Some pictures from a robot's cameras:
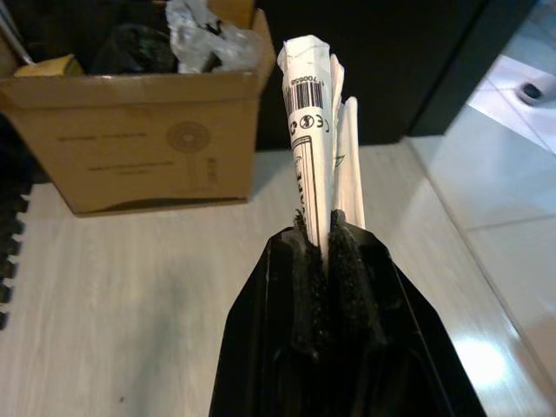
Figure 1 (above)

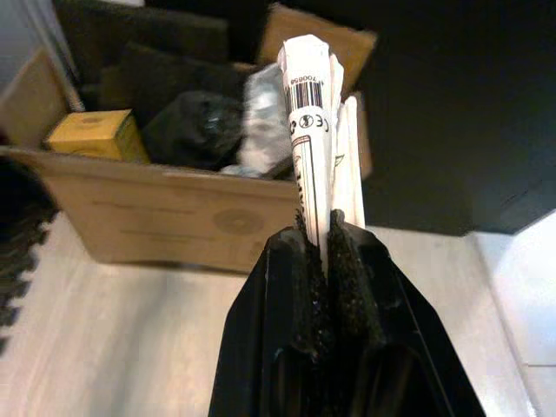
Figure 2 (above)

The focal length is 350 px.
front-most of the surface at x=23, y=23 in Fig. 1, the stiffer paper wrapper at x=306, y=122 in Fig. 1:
stiffer paper wrapper at x=306, y=122 in Fig. 1
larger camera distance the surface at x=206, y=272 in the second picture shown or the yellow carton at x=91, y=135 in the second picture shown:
surface at x=206, y=272 in the second picture shown
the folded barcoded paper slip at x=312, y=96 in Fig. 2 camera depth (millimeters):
108
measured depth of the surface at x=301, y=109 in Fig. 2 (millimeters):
107
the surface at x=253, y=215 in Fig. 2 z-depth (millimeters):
582
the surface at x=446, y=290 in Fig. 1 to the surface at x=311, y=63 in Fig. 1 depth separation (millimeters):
701
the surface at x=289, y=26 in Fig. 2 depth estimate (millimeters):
510
